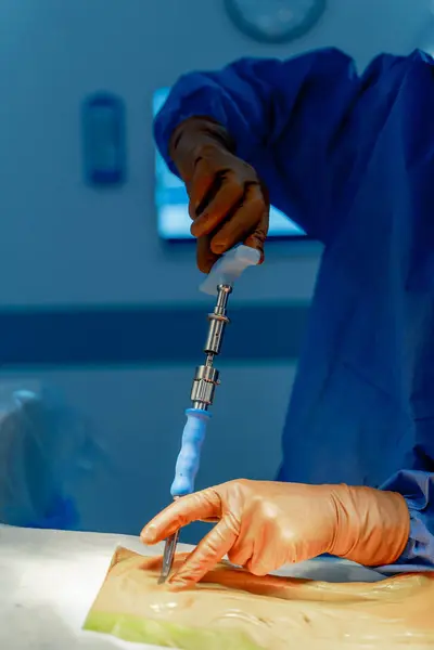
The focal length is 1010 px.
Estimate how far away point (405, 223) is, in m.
1.051
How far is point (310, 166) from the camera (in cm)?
119.6
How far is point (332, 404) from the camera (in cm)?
115.3
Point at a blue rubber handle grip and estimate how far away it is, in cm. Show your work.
Pixel: (190, 452)
Edge pixels: (180, 495), (199, 408)
Size in pixels = sqrt((199 - 180)^2 + (495 - 408)^2) = 89 px
Real size: about 7.9 cm
Distance from the camera = focal length * real size / size in pixels = 1010 * 7.9 / 89 = 89.7 cm
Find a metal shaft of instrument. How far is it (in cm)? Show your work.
Pixel: (202, 391)
Edge pixels: (163, 582), (226, 285)
Size in pixels = sqrt((226 - 163)^2 + (582 - 285)^2) = 304 px
Real size: about 27.5 cm
Distance from the camera = focal length * real size / size in pixels = 1010 * 27.5 / 304 = 91.4 cm
